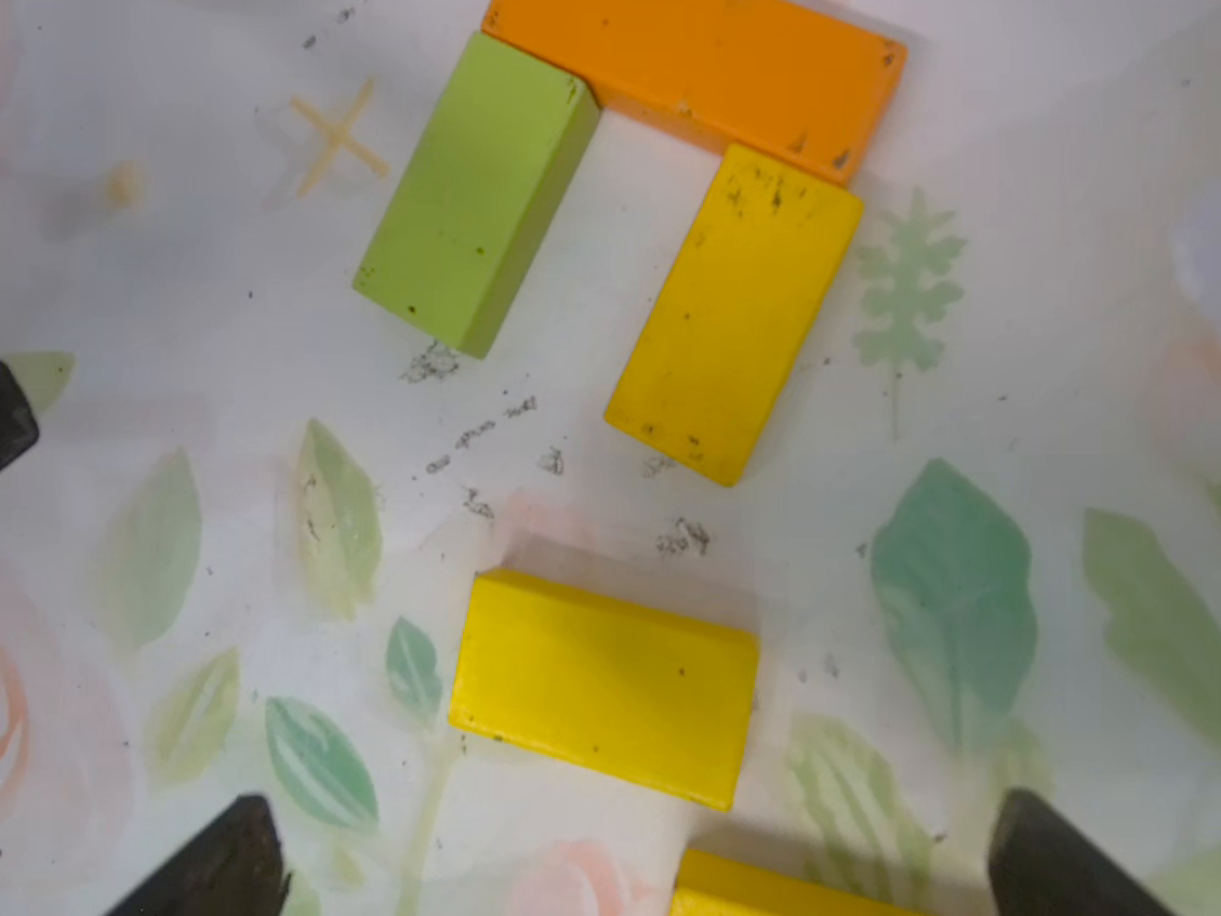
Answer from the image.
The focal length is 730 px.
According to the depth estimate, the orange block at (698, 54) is 14.7 cm from the camera.
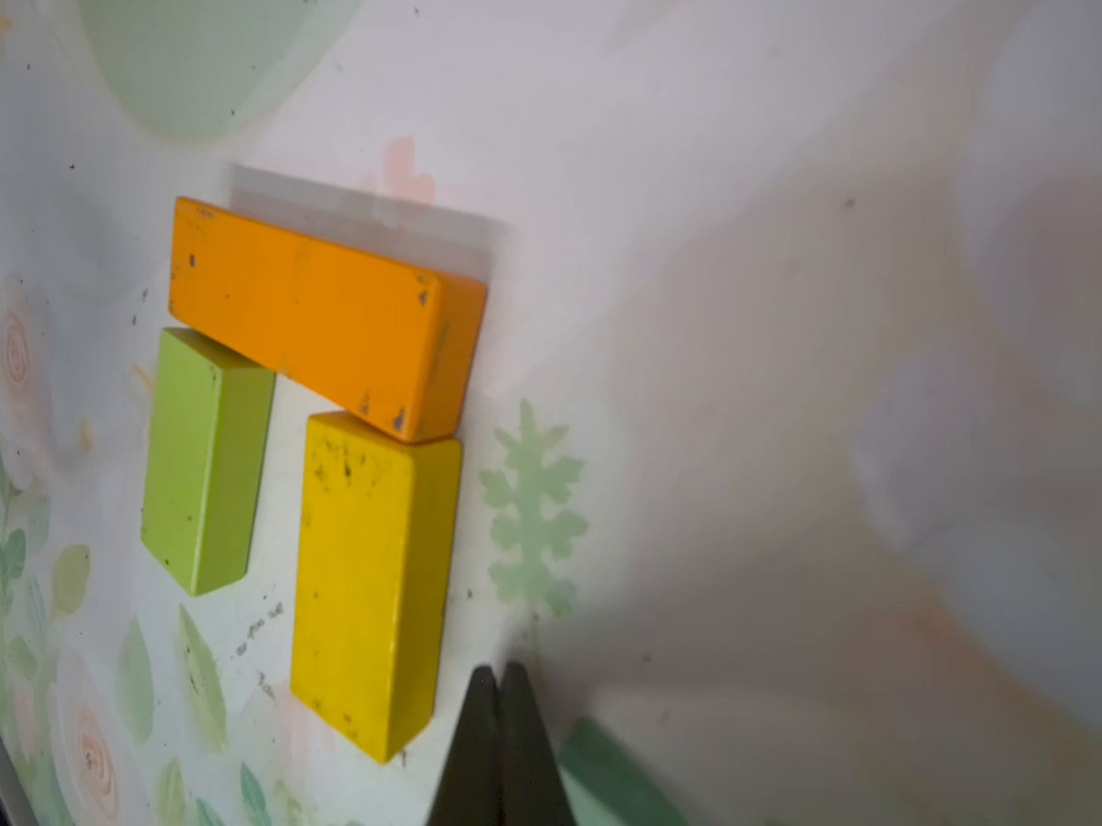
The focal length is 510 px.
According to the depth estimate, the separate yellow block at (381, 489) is 9.3 cm from the camera.
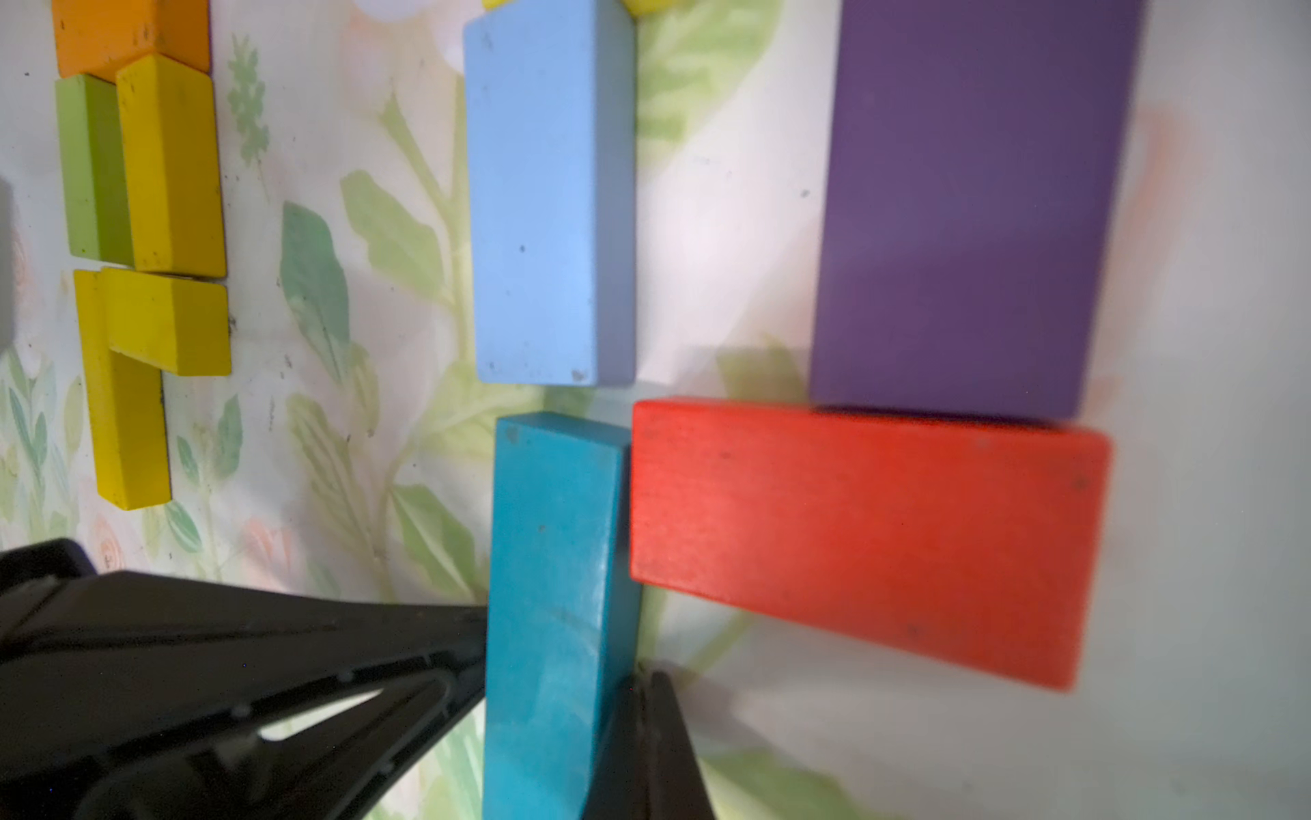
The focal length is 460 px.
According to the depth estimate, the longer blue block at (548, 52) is 7.5 cm from the camera.
